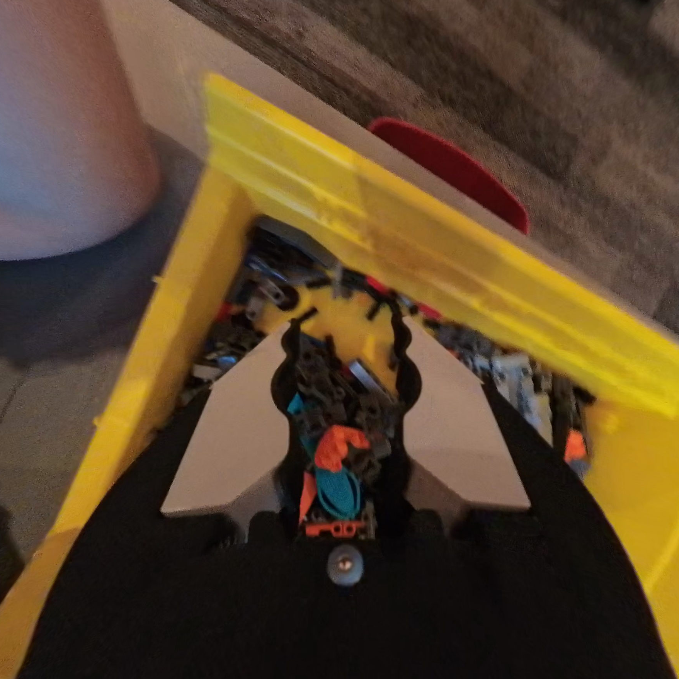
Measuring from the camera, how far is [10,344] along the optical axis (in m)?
0.19

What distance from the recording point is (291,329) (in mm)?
124

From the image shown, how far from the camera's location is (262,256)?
0.19 metres

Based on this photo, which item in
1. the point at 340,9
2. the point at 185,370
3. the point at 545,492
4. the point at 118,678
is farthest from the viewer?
the point at 340,9

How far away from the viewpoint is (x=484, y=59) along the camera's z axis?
873 mm

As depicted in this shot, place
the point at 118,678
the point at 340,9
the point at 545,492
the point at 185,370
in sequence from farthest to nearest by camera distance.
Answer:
the point at 340,9 → the point at 185,370 → the point at 545,492 → the point at 118,678

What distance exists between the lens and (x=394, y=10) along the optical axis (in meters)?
0.84

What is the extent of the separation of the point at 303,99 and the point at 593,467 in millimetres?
302

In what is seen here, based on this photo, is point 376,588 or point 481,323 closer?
point 376,588

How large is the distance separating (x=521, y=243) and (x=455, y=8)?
106.0 centimetres

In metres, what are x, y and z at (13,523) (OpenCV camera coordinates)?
(-0.208, 0.118, 0.203)

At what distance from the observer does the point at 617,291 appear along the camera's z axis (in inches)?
38.55

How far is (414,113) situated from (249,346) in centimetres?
96.1

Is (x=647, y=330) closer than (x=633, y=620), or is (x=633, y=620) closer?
(x=633, y=620)

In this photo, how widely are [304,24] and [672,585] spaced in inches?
46.30

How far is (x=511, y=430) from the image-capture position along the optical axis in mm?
77

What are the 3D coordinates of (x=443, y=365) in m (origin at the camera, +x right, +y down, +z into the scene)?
(0.034, 0.009, 0.101)

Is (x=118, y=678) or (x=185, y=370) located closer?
(x=118, y=678)

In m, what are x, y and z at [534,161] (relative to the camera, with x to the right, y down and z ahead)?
(0.576, -0.521, 0.914)

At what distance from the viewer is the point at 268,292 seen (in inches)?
7.53

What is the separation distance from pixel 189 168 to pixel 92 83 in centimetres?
8.1

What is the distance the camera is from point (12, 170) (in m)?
0.12

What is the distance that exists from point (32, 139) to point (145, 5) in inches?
5.44
